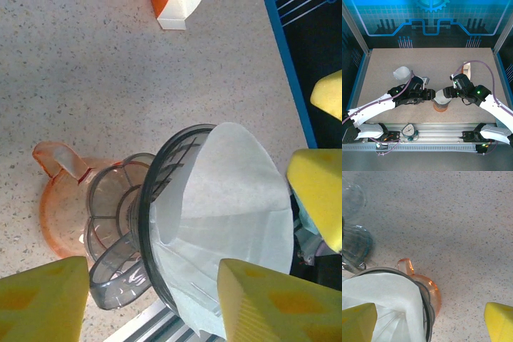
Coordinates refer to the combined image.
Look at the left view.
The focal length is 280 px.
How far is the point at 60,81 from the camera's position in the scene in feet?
0.893

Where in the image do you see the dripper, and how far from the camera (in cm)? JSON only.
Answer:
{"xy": [146, 214], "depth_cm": 12.6}

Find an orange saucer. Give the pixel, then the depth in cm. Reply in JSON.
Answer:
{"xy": [56, 217], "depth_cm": 25.1}

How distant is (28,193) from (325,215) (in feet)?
0.745

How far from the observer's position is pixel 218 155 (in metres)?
0.142

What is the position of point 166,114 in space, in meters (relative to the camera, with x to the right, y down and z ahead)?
(-0.007, -0.073, 0.358)

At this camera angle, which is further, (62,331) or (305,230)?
(305,230)

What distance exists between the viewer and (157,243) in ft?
0.397

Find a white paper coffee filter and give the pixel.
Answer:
[234,206]

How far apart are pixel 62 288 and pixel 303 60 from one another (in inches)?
26.63

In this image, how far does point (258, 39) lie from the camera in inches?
20.84

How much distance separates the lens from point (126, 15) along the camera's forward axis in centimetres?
33.8

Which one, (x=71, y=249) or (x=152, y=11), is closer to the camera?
(x=71, y=249)

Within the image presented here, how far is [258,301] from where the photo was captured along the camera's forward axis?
6.5 centimetres

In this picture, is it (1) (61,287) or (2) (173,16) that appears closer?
(1) (61,287)

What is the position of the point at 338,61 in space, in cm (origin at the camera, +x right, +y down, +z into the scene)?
(32.7, -21.6, 56.6)

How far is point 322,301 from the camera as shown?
0.066 meters

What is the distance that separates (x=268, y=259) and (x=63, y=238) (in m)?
0.181

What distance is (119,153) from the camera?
0.306 m

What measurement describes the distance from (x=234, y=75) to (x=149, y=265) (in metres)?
0.414
